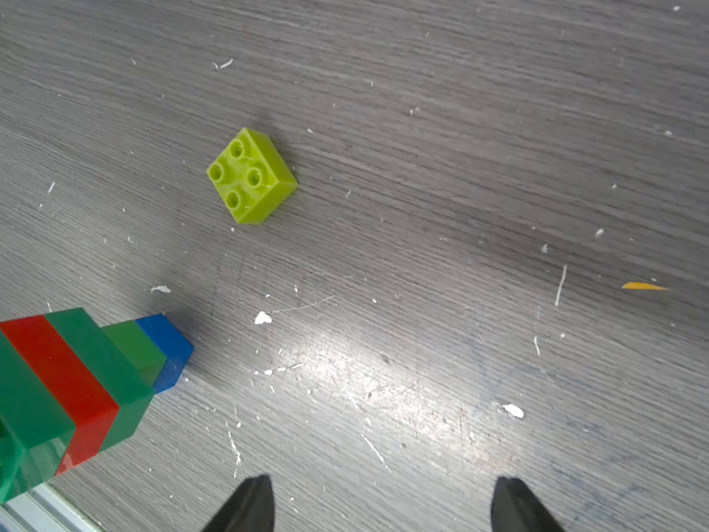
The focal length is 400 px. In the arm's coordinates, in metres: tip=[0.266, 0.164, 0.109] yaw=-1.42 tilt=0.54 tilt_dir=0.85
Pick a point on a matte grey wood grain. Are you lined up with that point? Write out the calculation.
Matte grey wood grain: at (636, 112)
Spot straight below the gripper: (471, 372)
Offset right in the image: about 0.062 m
Offset up in the image: about 0.105 m
Image right, in the arm's axes = (cos(yaw), sin(yaw)) = (cos(-1.42), sin(-1.42)) = (0.150, -0.989)
Image up, in the arm's axes = (-sin(yaw), cos(yaw)) = (0.989, 0.150)
Move = offset right * image right + offset up * image up = 0.062 * (0.150, -0.989) + 0.105 * (0.989, 0.150) = (0.113, -0.046) m
Target = tip + move = (0.266, 0.164) + (0.113, -0.046) = (0.379, 0.118) m
Length of the move = sqrt(0.113^2 + (-0.046)^2) = 0.122 m
Lined up (within 0.02 m)? 0.122 >= 0.02, so no
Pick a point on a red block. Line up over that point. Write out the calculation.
Red block: at (90, 405)
Spot straight below the gripper: (471, 372)
Offset right in the image: about -0.158 m
Offset up in the image: about -0.013 m
Image right, in the arm's axes = (cos(yaw), sin(yaw)) = (cos(-1.42), sin(-1.42)) = (0.150, -0.989)
Image up, in the arm's axes = (-sin(yaw), cos(yaw)) = (0.989, 0.150)
Move = offset right * image right + offset up * image up = -0.158 * (0.150, -0.989) + (-0.013) * (0.989, 0.150) = (-0.037, 0.154) m
Target = tip + move = (0.266, 0.164) + (-0.037, 0.154) = (0.229, 0.318) m
Length of the move = sqrt((-0.037)^2 + 0.154^2) = 0.158 m
Lined up already (within 0.02 m)? 0.158 >= 0.02, so no
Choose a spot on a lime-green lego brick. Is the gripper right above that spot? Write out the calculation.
Lime-green lego brick: at (253, 180)
Spot straight below the gripper: (471, 372)
Offset right in the image: about -0.107 m
Offset up in the image: about 0.084 m
Image right, in the arm's axes = (cos(yaw), sin(yaw)) = (cos(-1.42), sin(-1.42)) = (0.150, -0.989)
Image up, in the arm's axes = (-sin(yaw), cos(yaw)) = (0.989, 0.150)
Move = offset right * image right + offset up * image up = -0.107 * (0.150, -0.989) + 0.084 * (0.989, 0.150) = (0.067, 0.118) m
Target = tip + move = (0.266, 0.164) + (0.067, 0.118) = (0.333, 0.282) m
Length of the move = sqrt(0.067^2 + 0.118^2) = 0.136 m
Lined up (within 0.02 m)? 0.136 >= 0.02, so no
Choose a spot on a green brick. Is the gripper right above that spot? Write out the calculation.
Green brick: at (90, 342)
Spot straight below the gripper: (471, 372)
Offset right in the image: about -0.180 m
Offset up in the image: about 0.008 m
Image right, in the arm's axes = (cos(yaw), sin(yaw)) = (cos(-1.42), sin(-1.42)) = (0.150, -0.989)
Image up, in the arm's axes = (-sin(yaw), cos(yaw)) = (0.989, 0.150)
Move = offset right * image right + offset up * image up = -0.180 * (0.150, -0.989) + 0.008 * (0.989, 0.150) = (-0.019, 0.179) m
Target = tip + move = (0.266, 0.164) + (-0.019, 0.179) = (0.247, 0.343) m
Length of the move = sqrt((-0.019)^2 + 0.179^2) = 0.180 m
Lined up (within 0.02 m)? 0.180 >= 0.02, so no
